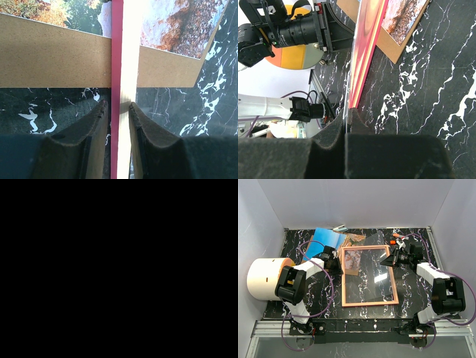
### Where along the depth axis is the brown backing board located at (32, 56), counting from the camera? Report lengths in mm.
121 mm

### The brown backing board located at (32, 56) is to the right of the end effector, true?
Nope

